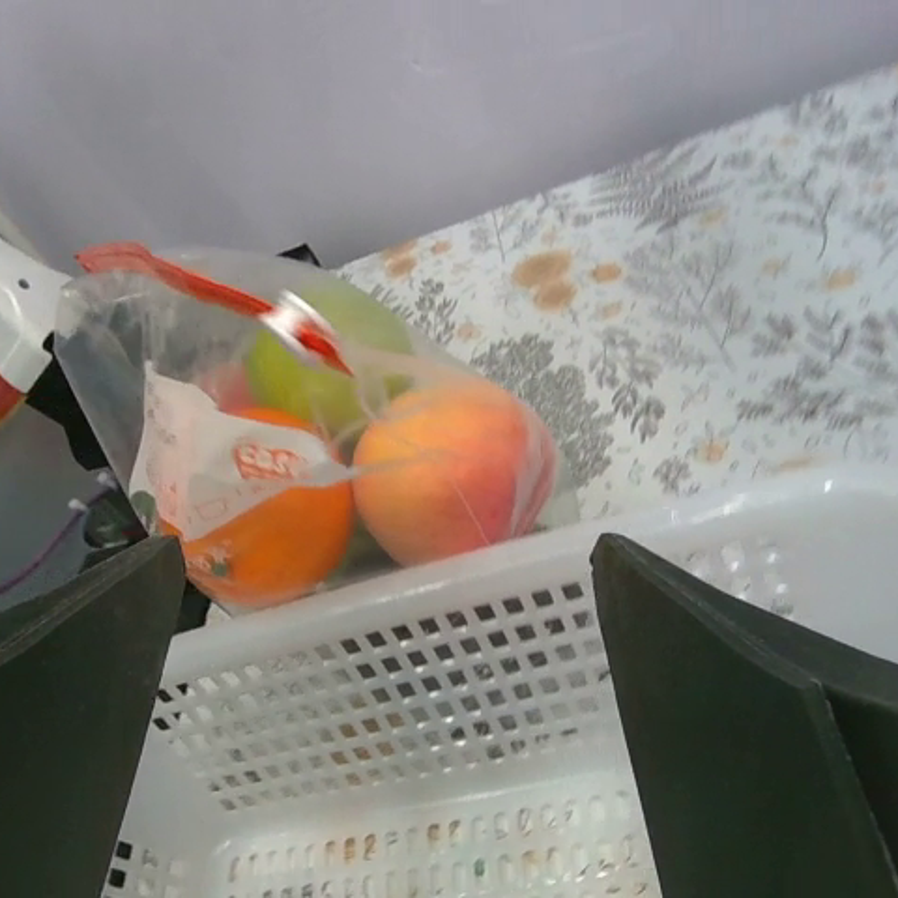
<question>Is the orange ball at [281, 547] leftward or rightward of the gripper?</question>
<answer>For the orange ball at [281, 547], it's left.</answer>
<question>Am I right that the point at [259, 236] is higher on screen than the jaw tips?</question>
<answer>Yes.</answer>
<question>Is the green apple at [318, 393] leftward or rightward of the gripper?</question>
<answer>It's left for the green apple at [318, 393].</answer>
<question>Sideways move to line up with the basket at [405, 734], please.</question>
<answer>About 0.7 cm to the right.</answer>
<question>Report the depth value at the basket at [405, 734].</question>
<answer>The basket at [405, 734] sits about 29.3 cm away.</answer>
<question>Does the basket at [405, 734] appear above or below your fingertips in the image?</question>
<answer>The basket at [405, 734] appears below the fingertips in the image.</answer>
